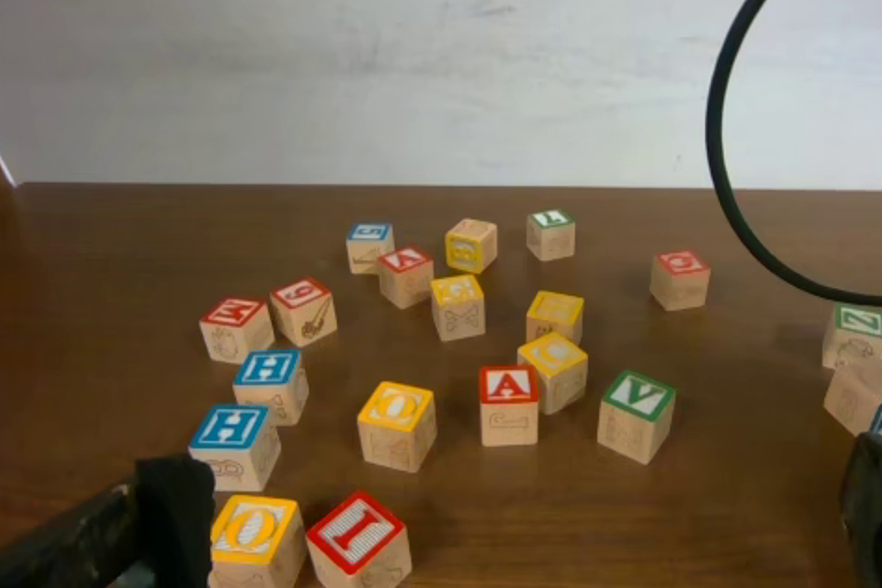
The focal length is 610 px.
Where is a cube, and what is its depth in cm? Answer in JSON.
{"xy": [237, 443], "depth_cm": 28.4}
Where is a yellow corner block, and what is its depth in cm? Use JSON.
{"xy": [253, 520], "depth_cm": 24.8}
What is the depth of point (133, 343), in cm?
40.2
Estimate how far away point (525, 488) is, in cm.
30.0
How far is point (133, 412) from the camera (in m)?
0.35
